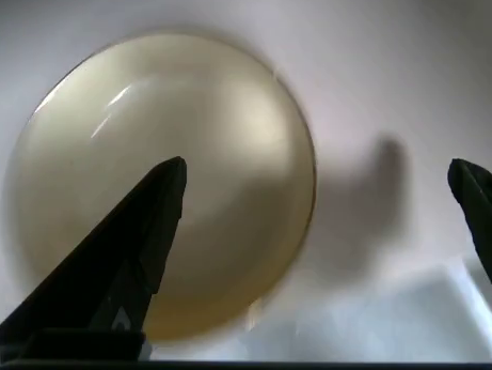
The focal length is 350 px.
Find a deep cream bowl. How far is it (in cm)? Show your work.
Pixel: (171, 95)
Edges: (28, 121), (301, 240)
Size in pixels = sqrt((301 - 28)**2 + (240 - 121)**2) = 298 px
Real size ~ 16.1 cm
Depth = focal length * real size / size in pixels = 350 * 16.1 / 298 = 18.9 cm
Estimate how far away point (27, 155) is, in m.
0.189
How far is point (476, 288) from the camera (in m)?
0.157
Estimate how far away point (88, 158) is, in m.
0.192
